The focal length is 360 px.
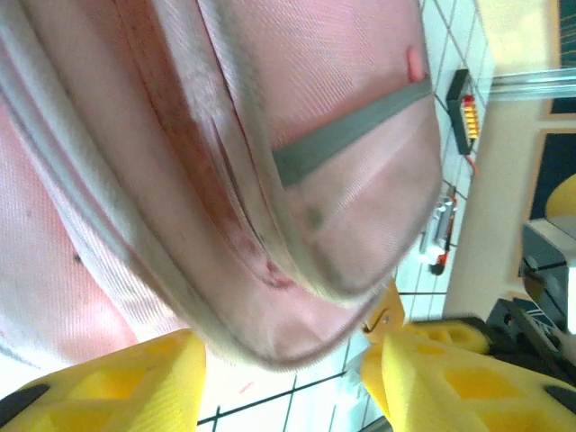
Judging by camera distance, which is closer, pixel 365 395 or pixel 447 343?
pixel 447 343

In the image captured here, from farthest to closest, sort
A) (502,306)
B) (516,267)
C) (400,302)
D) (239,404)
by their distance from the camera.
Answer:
(516,267), (400,302), (239,404), (502,306)

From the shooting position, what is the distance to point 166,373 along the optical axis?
0.225 ft

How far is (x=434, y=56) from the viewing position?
19.59 inches

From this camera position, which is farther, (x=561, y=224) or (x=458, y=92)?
(x=458, y=92)

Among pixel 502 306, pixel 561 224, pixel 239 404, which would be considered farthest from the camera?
pixel 239 404

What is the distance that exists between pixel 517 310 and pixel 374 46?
167 mm

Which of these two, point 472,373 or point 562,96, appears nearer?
point 472,373

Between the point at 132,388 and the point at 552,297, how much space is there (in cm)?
18.9

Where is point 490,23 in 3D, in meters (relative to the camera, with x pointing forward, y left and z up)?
(0.633, -0.366, 0.349)

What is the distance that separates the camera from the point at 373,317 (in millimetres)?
446

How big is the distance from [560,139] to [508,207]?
16.8cm

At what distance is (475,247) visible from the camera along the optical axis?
769 mm

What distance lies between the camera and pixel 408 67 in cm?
20.0

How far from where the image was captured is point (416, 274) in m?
0.579

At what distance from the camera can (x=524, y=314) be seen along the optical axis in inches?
7.91

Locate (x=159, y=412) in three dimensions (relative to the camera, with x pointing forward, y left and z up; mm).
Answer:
(64, 23, -35)

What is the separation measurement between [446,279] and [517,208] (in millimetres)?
215

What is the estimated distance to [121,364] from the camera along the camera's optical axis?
0.071m

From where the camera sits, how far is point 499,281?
0.735m

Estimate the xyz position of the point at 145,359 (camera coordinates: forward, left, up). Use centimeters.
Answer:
(7.3, 2.9, -2.9)

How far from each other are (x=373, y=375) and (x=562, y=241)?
11.0 cm

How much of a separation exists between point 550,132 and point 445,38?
395mm
